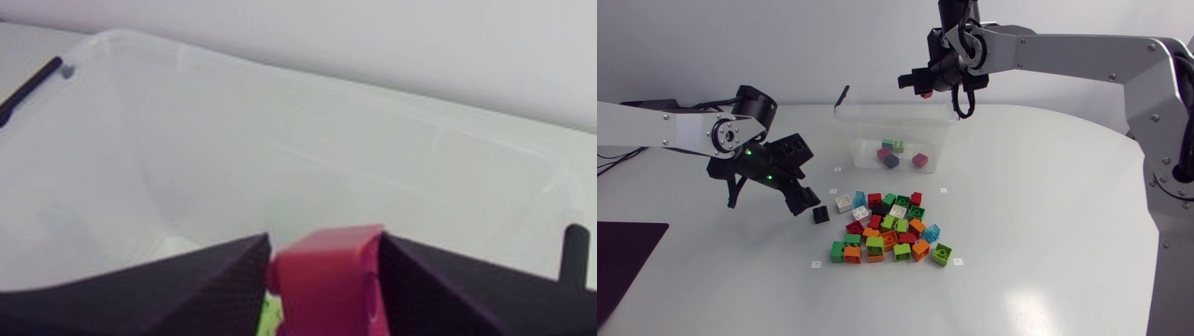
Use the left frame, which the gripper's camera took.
**Which lies at the greater depth: the red brick at (331, 302) or the container at (106, 86)?**
The container.

**The red brick at (331, 302) from pixel (271, 216), distance? Round it.**
~20 centimeters.

**How far into the scene is pixel (292, 141), counting from the camera? Round it.**
~24 centimeters.

